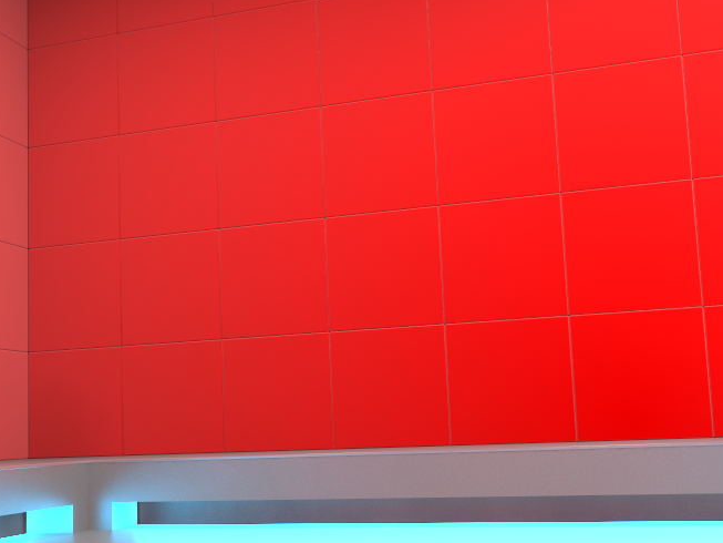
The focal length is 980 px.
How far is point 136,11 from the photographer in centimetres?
469

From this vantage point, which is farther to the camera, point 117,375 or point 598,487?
point 117,375

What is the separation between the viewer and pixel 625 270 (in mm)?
3925

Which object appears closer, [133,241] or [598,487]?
[598,487]

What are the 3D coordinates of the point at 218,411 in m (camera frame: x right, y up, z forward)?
(-0.63, -0.62, 4.29)

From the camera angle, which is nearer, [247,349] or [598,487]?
[598,487]

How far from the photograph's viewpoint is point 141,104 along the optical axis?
4613mm

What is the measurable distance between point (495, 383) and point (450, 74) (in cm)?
132

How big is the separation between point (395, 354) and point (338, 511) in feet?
2.79

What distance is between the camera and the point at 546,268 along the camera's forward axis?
4.01m

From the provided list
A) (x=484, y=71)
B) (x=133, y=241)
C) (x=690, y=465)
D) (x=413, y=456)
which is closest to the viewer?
(x=690, y=465)

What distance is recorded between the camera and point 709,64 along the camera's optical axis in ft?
13.0

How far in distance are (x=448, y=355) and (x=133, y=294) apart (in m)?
1.49

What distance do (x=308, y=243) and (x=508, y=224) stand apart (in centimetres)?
87

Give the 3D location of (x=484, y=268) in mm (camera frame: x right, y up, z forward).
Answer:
(504, 10, 4074)

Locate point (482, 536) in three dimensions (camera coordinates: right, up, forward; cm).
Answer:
(36, -79, 290)

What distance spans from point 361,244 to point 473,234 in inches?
18.9

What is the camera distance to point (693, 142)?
3.93m

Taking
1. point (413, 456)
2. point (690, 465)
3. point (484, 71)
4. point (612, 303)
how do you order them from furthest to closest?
point (484, 71), point (612, 303), point (413, 456), point (690, 465)

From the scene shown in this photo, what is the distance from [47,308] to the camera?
4596 millimetres

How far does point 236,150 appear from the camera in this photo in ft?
14.6

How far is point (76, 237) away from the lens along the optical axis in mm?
4605

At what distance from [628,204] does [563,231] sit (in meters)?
0.27
